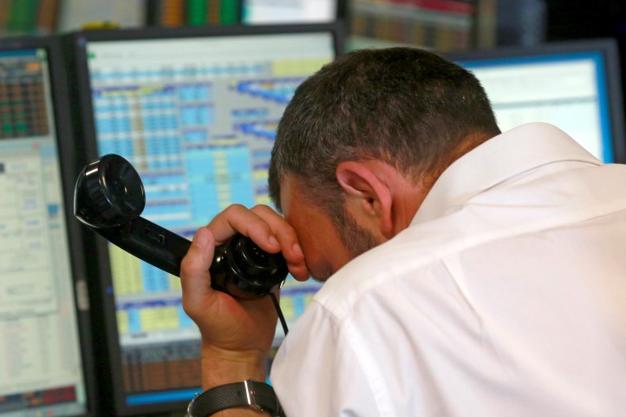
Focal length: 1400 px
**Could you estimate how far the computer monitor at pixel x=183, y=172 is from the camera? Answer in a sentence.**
That's 1.360 metres.

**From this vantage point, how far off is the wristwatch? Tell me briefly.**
Depth: 1.157 metres.

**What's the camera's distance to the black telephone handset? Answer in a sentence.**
I'd estimate 1.175 metres.

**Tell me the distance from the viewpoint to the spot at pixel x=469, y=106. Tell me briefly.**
Looks like 1.060 metres.

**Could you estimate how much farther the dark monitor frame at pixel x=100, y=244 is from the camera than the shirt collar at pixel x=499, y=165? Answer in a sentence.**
My estimate is 0.309 metres.

